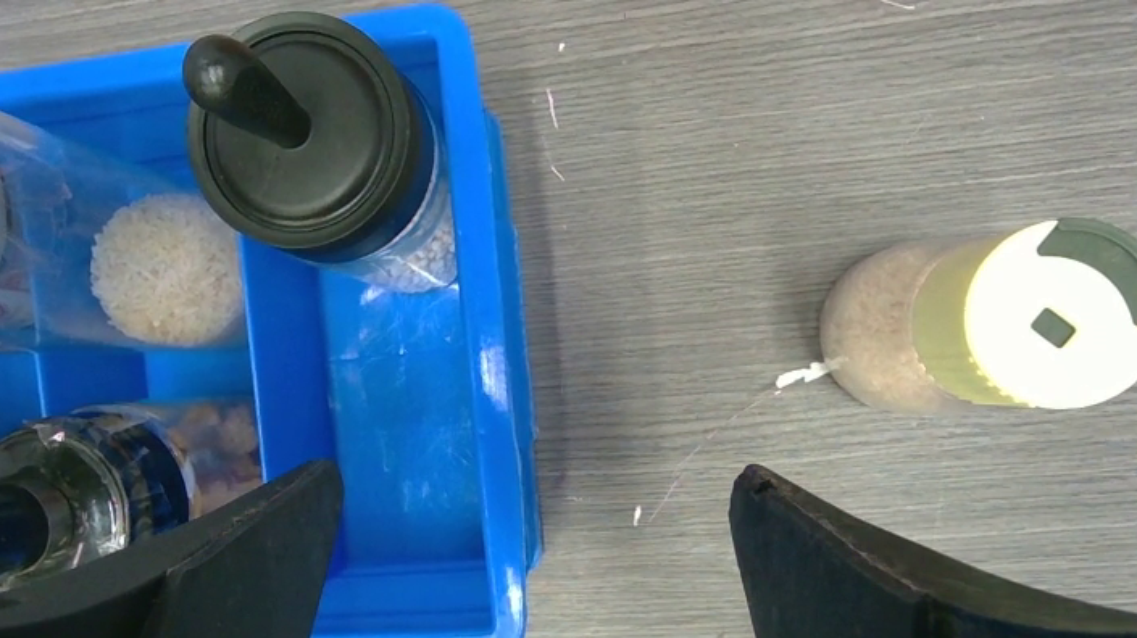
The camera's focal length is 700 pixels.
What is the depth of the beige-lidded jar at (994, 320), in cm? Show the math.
Actual size ≈ 4.2 cm
Edges: (992, 238), (998, 405)
Size in the image = √((998 − 992)² + (405 − 238)²) = 167 px
Distance = focal length × actual size ÷ size in the image = 700 × 4.2 ÷ 167 = 17.6 cm
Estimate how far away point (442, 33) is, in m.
0.204
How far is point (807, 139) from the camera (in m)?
0.274
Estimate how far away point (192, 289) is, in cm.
24.9
